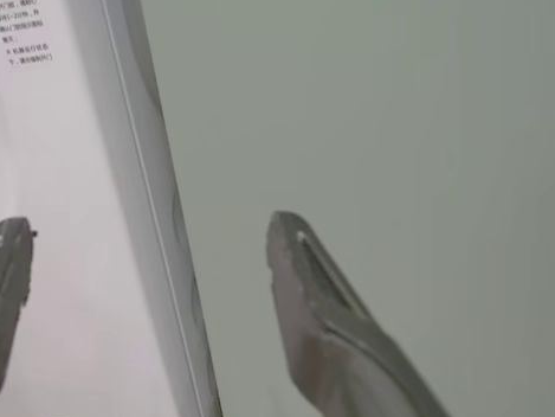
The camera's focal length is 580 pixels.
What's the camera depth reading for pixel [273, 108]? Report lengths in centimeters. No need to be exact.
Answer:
34
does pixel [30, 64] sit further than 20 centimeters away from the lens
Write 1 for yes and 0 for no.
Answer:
1
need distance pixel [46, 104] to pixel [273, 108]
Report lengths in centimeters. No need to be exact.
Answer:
14
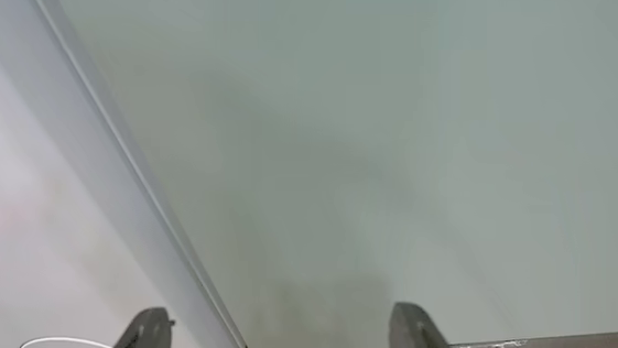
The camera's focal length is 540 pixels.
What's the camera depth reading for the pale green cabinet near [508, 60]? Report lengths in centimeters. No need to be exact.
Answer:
23
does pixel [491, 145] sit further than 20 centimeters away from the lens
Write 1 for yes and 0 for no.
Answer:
1
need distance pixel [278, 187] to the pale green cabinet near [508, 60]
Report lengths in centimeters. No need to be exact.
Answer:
12
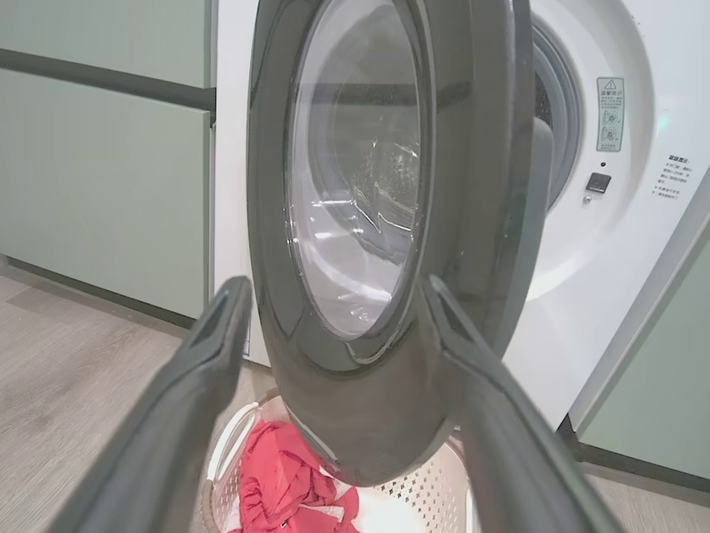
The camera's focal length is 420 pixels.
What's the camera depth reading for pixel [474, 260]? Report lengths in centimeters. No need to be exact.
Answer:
15
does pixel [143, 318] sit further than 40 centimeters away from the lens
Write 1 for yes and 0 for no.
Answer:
1
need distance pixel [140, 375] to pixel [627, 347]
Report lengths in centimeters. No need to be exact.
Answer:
80
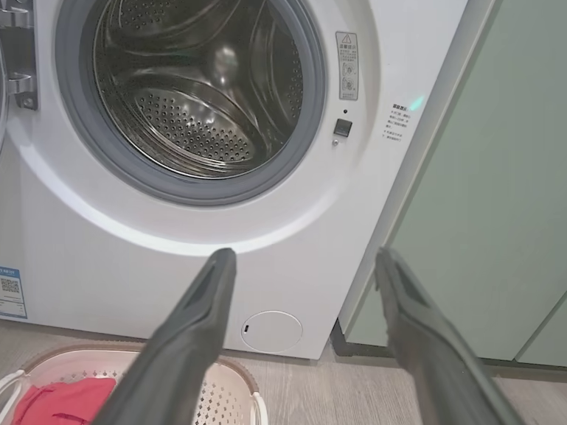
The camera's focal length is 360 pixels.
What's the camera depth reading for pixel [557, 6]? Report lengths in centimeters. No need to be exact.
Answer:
42
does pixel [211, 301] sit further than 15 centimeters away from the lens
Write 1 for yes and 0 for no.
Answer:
0
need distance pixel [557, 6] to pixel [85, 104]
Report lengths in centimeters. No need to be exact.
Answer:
62
